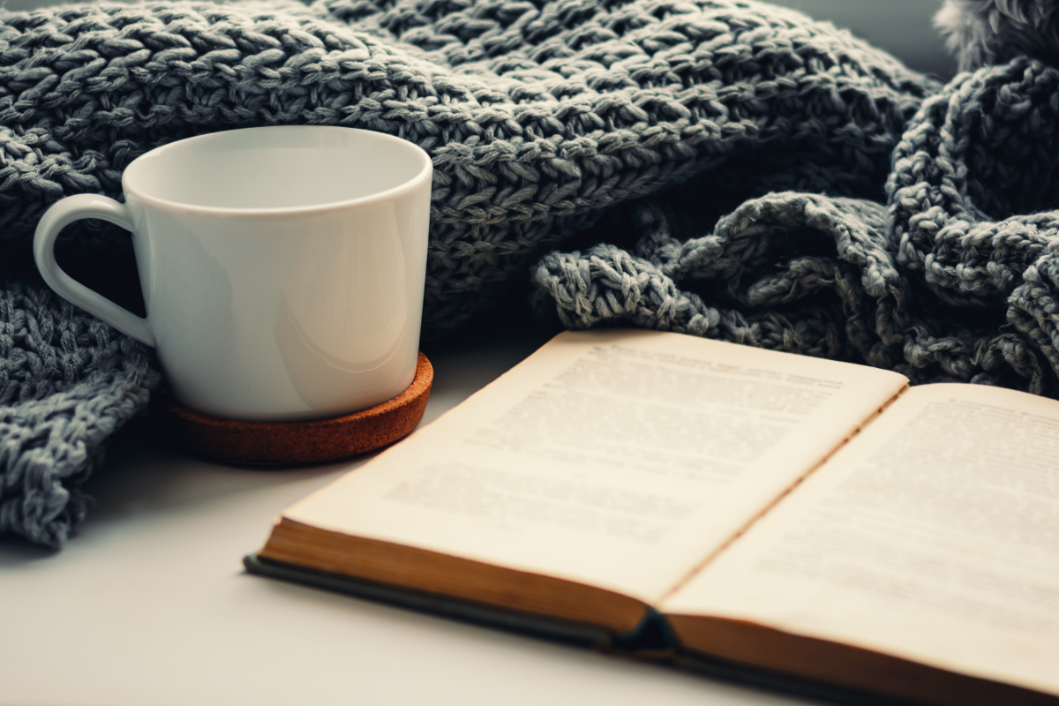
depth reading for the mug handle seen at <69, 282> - 42 cm.
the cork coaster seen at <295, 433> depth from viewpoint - 42 cm.
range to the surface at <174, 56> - 45 cm.
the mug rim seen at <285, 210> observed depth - 39 cm.
